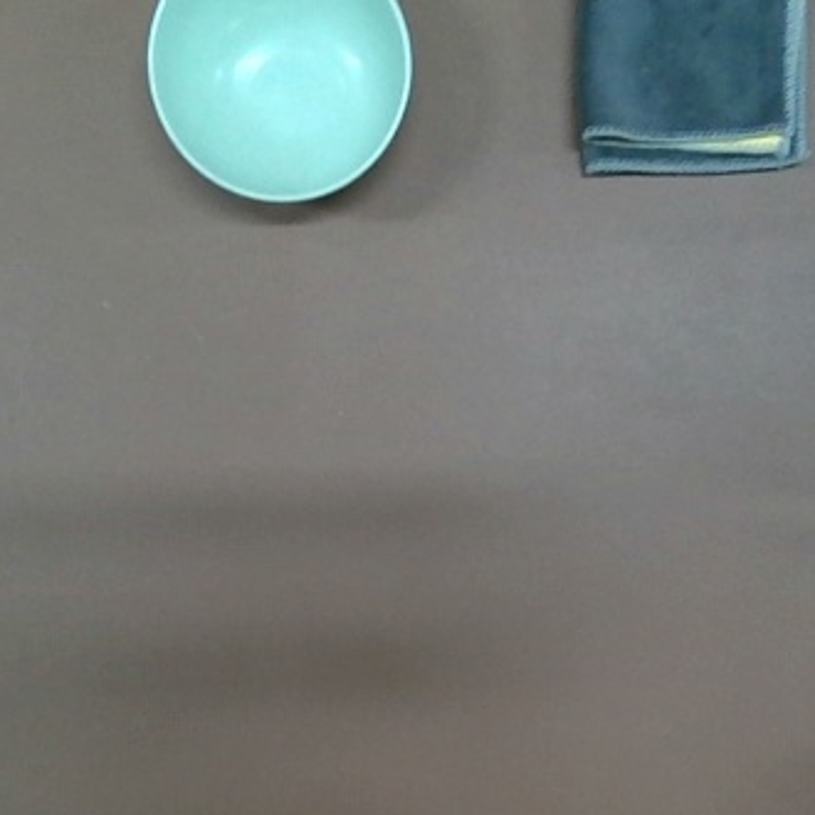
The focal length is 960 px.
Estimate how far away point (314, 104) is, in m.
0.532
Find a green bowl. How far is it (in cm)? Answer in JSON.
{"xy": [280, 65], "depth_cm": 52.9}
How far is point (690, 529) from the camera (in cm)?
56.5
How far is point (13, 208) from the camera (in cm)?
55.2
